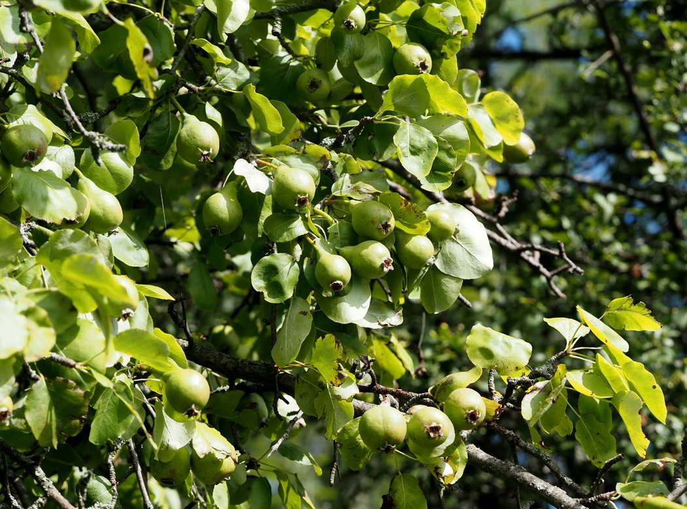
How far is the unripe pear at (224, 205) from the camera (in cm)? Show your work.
Opposite edges: (228, 183), (228, 234)
Actual span ~ 3.7 cm
Span in pixels = 234 - 183 = 51 px
Focal length ~ 1770 px
Depth = focal length * actual span / span in pixels = 1770 * 3.7 / 51 = 128.4 cm
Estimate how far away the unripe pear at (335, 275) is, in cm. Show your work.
Opposite edges: (316, 264), (350, 281)
Actual span ~ 2.7 cm
Span in pixels = sqrt((350 - 316)**2 + (281 - 264)**2) = 38 px
Depth = focal length * actual span / span in pixels = 1770 * 2.7 / 38 = 125.8 cm
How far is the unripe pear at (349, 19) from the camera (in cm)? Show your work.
Opposite edges: (333, 18), (366, 18)
Actual span ~ 2.4 cm
Span in pixels = 366 - 333 = 33 px
Depth = focal length * actual span / span in pixels = 1770 * 2.4 / 33 = 128.7 cm
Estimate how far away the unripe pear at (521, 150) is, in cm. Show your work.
Opposite edges: (505, 160), (532, 140)
Actual span ~ 2.9 cm
Span in pixels = sqrt((532 - 505)**2 + (160 - 140)**2) = 34 px
Depth = focal length * actual span / span in pixels = 1770 * 2.9 / 34 = 151.0 cm
